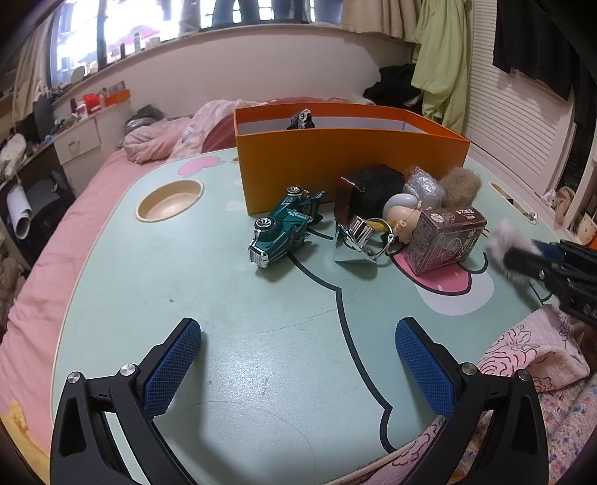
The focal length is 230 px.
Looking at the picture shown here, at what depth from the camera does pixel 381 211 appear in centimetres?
17.2

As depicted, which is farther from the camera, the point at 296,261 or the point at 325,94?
the point at 325,94

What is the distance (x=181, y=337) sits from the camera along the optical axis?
9.1 centimetres

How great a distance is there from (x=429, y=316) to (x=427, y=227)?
0.06 metres

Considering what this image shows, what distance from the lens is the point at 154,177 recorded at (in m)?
0.25

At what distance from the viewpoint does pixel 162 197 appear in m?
0.22

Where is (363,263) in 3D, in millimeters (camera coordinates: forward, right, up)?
(156, 44, -4)

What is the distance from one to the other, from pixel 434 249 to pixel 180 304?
163 millimetres

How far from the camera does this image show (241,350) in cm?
11.2

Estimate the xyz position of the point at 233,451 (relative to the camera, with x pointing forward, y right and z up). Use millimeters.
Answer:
(74, -30, -87)

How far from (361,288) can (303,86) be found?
4.487 ft

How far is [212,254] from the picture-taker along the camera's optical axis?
15.9cm

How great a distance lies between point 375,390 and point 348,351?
2.6cm

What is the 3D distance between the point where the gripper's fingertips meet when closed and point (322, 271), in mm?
37

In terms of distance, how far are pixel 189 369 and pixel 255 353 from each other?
0.04 meters

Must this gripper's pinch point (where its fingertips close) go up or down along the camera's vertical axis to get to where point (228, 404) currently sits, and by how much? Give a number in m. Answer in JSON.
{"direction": "down", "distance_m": 0.035}

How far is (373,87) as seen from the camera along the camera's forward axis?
1032mm

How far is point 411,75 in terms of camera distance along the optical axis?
0.82 metres

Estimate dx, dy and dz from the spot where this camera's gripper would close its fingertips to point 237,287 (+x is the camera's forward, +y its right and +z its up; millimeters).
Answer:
(9, -38, 17)

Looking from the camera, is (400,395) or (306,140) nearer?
(400,395)

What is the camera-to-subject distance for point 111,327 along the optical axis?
110 mm

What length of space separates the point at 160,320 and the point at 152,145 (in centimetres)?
90.5

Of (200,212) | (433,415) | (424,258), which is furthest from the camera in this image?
(200,212)

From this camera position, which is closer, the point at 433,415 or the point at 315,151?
the point at 433,415

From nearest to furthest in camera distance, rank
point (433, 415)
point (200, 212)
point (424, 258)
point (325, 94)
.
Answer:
1. point (433, 415)
2. point (424, 258)
3. point (200, 212)
4. point (325, 94)

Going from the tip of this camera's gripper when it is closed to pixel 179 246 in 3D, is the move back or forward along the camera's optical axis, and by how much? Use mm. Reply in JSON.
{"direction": "forward", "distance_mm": 33}

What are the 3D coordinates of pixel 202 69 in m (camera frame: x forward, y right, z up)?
(0.858, -0.527, 1.020)
